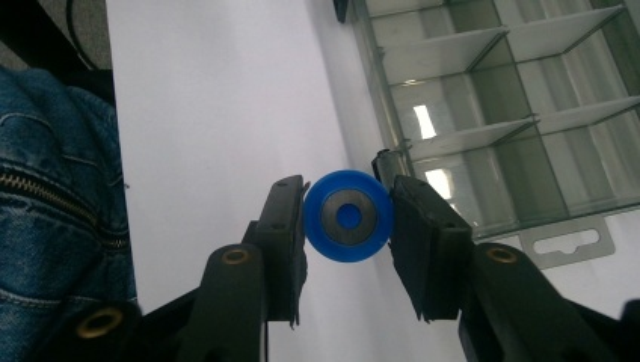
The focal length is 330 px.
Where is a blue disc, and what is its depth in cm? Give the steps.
Location: (347, 180)
Edge pixels: (347, 171), (347, 261)
Apparent size = 261 - 171 = 90 px
Physical size ≈ 2.5 cm
Depth = focal length * physical size / apparent size = 330 * 2.5 / 90 = 9.2 cm
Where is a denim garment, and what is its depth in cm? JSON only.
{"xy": [65, 249], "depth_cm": 17.1}
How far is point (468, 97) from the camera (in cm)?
19.9
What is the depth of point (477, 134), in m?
0.158
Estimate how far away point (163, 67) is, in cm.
20.1
